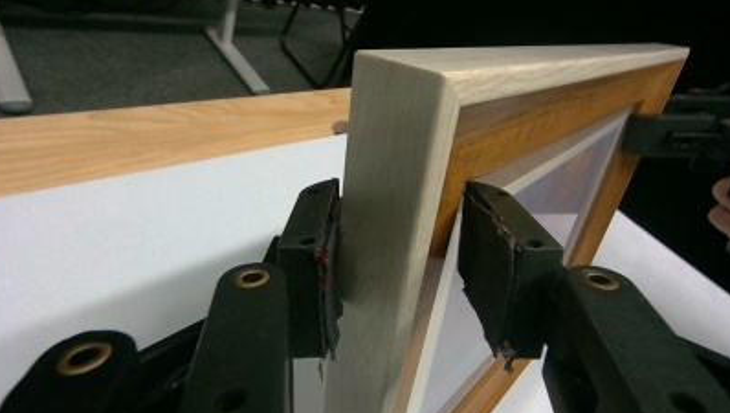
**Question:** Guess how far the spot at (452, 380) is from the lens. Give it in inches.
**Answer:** 7.1 in

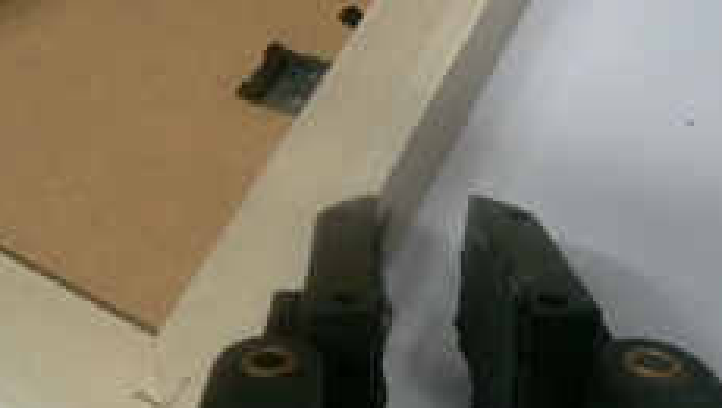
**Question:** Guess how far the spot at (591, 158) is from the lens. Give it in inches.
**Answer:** 5.2 in

